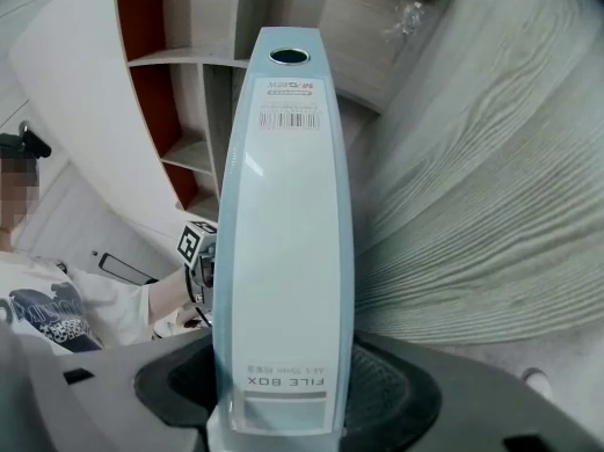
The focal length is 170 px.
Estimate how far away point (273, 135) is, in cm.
7.7
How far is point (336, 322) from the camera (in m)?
0.063
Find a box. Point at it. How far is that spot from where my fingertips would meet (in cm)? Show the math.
Where the fingertips would meet: pixel (275, 324), depth ~ 10.7 cm
Box: pixel (289, 239), depth ~ 6.8 cm
Ahead = object depth - fingertip depth = 6.8 - 10.7 = -3.9 cm
Right of the fingertips ~ 0.8 cm
Down from the fingertips ~ -5.4 cm
Straight-line distance = sqrt(ahead**2 + right**2 + down**2) = sqrt((-3.9)**2 + 0.8**2 + (-5.4)**2) = 6.7 cm
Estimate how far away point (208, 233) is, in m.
0.274
